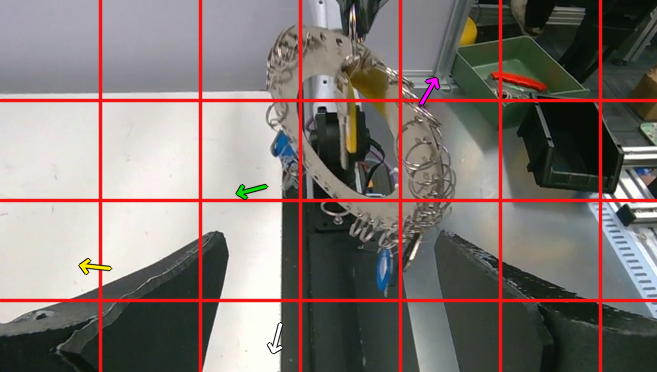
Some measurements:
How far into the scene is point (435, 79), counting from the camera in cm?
85.4 cm
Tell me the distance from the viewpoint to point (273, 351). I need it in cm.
48.8 cm
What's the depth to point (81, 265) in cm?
55.4 cm
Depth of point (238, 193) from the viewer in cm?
64.4 cm
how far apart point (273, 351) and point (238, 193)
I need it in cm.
25.6 cm
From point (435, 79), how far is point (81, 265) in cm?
72.0 cm
